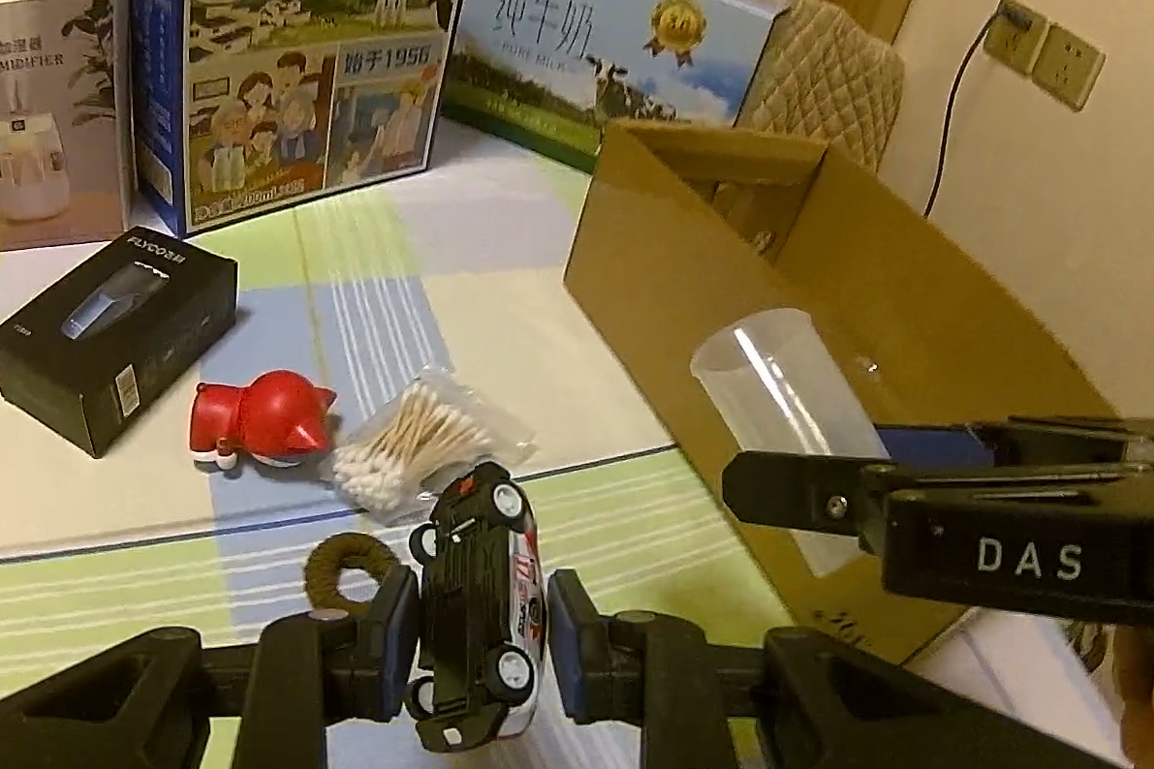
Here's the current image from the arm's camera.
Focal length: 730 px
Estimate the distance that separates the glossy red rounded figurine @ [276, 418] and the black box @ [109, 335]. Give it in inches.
4 inches
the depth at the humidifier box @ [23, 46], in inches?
13 inches
